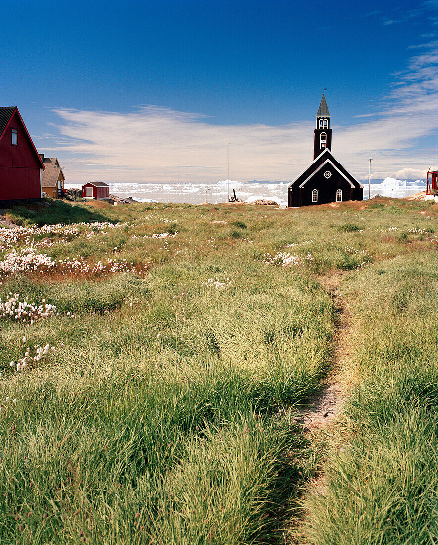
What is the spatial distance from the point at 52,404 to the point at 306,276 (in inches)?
238

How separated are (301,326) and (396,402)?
77.0 inches

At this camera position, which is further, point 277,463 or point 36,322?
point 36,322

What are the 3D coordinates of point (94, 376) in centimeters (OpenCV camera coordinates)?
(-130, 109, 349)

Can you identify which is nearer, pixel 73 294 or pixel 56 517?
pixel 56 517

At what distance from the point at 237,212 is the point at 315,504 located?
31.1 m

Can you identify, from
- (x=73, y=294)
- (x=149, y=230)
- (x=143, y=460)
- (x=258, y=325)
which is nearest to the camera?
(x=143, y=460)

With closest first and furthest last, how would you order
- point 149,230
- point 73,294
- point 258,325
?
point 258,325
point 73,294
point 149,230

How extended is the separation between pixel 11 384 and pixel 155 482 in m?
2.05

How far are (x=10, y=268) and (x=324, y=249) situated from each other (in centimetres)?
894

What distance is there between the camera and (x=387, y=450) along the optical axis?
7.67 ft

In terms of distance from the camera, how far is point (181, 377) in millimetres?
3266

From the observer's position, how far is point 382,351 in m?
3.86

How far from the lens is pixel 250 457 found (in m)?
2.29

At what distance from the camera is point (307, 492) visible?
2.34 m

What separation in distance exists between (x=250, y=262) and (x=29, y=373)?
21.2ft

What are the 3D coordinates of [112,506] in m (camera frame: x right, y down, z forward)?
(-0.65, 1.43, 2.04)

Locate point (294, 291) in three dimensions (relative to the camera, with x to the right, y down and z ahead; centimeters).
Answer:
(142, 35, 629)

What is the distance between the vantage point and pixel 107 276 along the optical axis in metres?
8.77

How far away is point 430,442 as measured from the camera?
2.43 meters

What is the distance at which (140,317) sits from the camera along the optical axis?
549 centimetres

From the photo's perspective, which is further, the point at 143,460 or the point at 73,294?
the point at 73,294

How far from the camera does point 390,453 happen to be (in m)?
2.32
